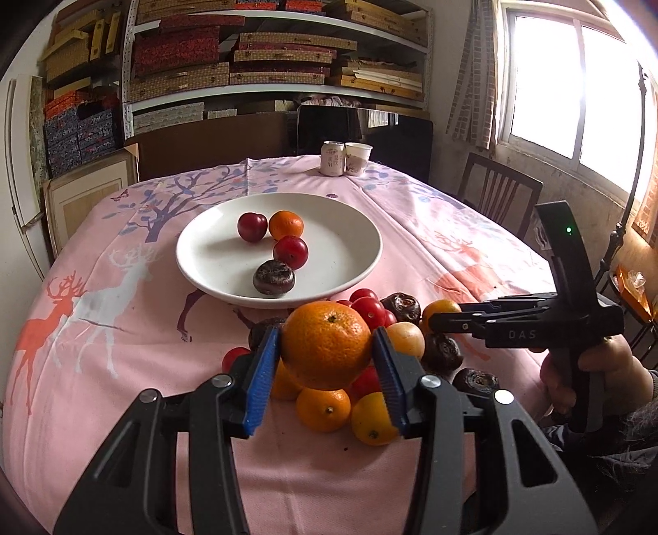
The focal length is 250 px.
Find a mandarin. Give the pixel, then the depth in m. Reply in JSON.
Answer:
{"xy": [327, 344], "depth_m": 0.104}

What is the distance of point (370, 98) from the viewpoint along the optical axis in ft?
4.287

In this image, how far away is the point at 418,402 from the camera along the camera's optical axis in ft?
0.220

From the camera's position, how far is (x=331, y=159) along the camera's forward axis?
2.013 feet

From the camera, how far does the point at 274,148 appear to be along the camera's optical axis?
123.2 centimetres

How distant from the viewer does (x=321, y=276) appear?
0.288 metres

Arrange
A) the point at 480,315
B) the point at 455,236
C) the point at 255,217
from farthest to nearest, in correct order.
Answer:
the point at 455,236
the point at 255,217
the point at 480,315

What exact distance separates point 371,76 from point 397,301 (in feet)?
5.080

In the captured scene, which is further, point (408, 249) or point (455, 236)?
point (455, 236)

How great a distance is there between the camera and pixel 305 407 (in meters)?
0.141

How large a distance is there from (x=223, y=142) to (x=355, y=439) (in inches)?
53.47

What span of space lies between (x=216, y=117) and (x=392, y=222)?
119.3 centimetres

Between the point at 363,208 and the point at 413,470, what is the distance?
43.1 centimetres

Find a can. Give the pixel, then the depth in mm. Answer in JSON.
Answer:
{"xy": [332, 159], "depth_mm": 612}

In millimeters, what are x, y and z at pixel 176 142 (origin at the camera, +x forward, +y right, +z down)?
(1004, -761, -656)

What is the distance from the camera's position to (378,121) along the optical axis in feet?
4.326

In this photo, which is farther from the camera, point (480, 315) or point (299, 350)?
point (480, 315)

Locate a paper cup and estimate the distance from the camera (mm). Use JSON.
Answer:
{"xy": [357, 159], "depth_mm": 622}

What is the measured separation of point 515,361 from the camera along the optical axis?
18.6 cm

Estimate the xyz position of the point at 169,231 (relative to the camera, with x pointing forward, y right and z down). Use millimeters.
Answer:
(361, -260, -66)
